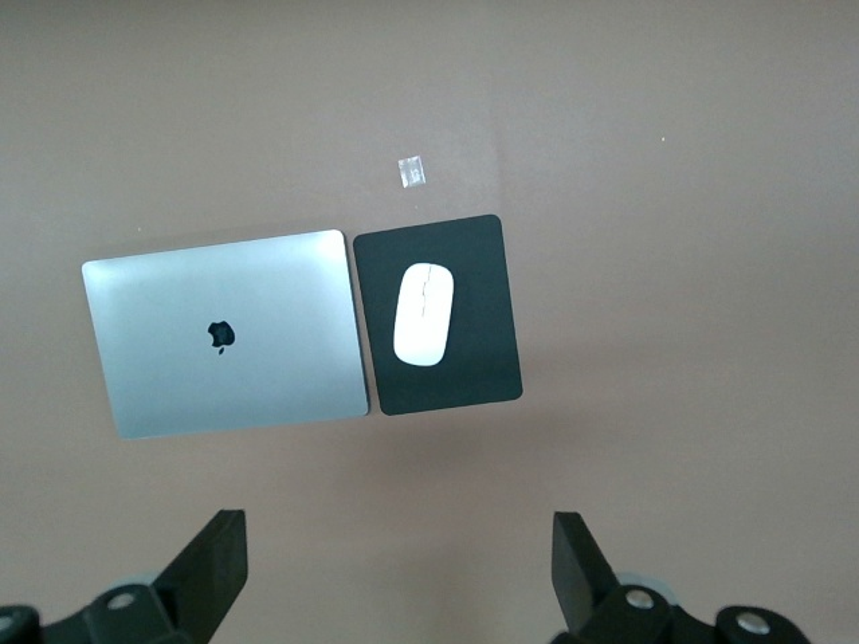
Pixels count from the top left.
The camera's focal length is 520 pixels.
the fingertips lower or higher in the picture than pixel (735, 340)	lower
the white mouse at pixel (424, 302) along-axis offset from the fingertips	0.408 meters
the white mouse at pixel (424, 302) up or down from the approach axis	up
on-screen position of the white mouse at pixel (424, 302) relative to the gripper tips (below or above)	above
